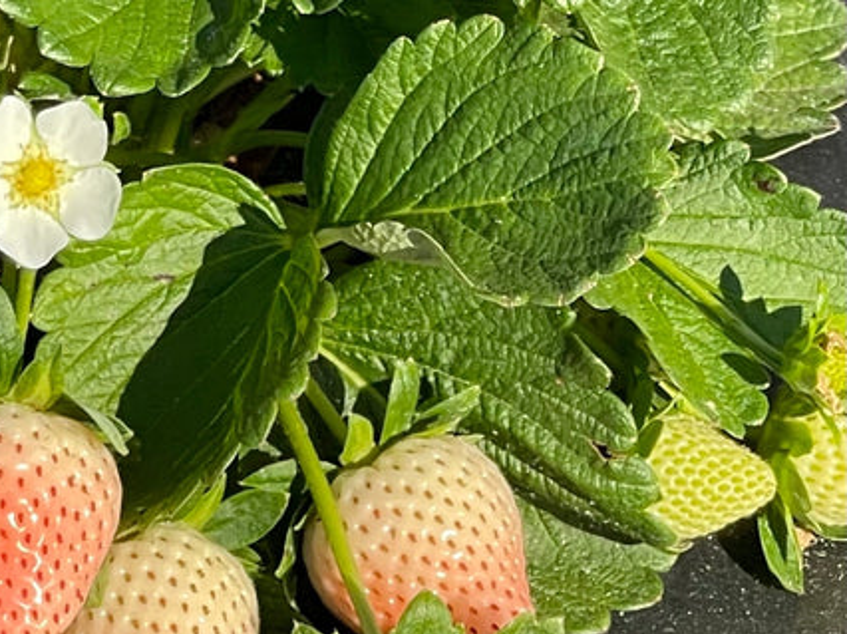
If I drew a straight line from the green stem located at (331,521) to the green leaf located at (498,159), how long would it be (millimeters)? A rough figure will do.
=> 63 mm
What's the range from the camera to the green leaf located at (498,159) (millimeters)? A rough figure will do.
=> 421 mm
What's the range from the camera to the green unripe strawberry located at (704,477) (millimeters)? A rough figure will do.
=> 466 mm
